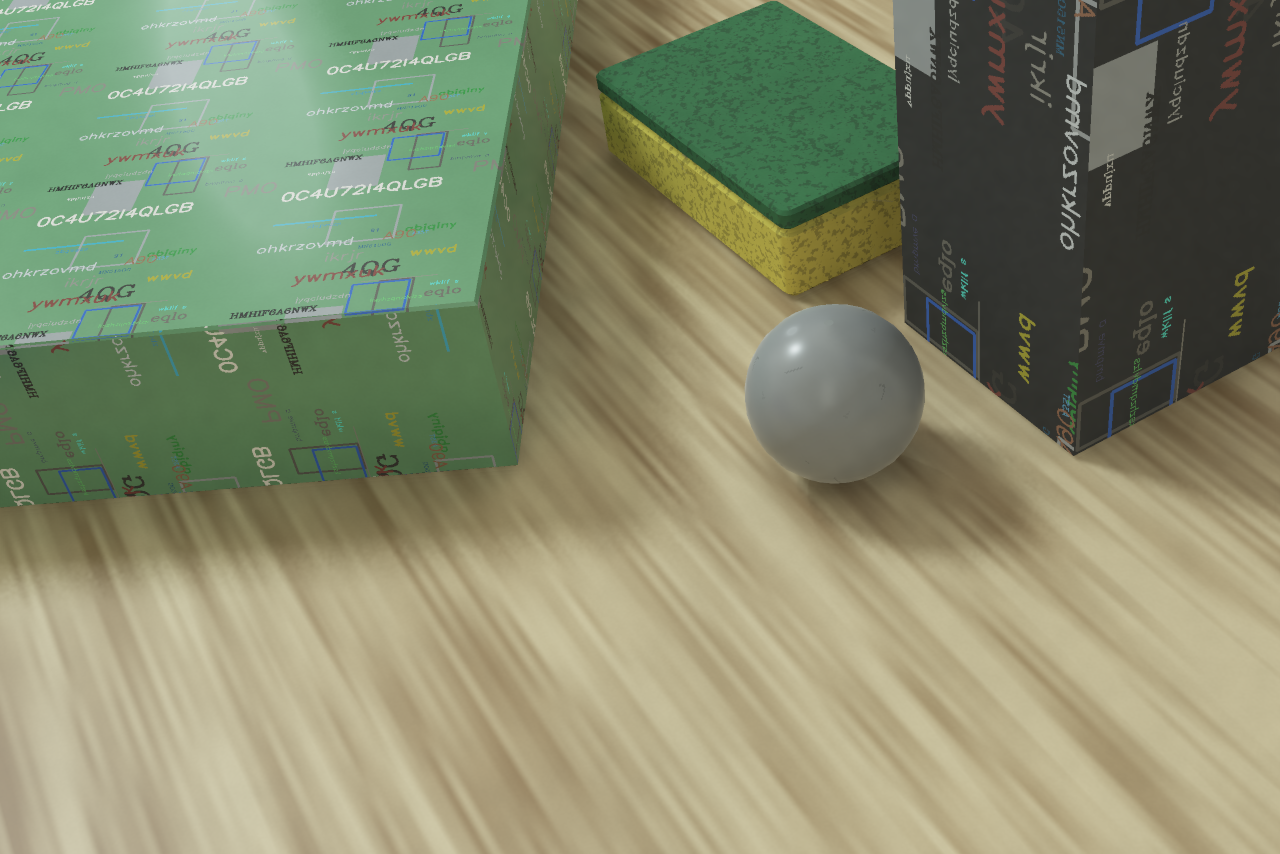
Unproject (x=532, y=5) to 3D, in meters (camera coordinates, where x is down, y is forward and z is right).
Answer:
(-0.131, 0.499, -0.033)

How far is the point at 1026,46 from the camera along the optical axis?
336 mm

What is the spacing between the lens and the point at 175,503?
421 mm

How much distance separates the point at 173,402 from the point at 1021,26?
8.71 inches

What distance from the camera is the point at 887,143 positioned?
451 mm

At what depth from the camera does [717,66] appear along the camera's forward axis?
49.7 centimetres

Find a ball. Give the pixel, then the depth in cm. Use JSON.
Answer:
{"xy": [834, 393], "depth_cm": 36.4}

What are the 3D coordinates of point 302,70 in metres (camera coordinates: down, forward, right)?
(-0.107, 0.482, -0.101)

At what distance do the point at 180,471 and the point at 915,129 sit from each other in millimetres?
206

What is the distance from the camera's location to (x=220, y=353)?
392 millimetres

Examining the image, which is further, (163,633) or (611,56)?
(611,56)

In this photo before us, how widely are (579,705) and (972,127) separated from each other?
15.7 centimetres

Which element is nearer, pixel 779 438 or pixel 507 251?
pixel 779 438

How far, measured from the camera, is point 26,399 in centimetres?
40.3

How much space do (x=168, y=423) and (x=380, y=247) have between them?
70mm

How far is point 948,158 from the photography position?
0.38m

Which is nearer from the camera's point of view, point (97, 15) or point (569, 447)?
point (569, 447)

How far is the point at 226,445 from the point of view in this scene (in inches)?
16.21
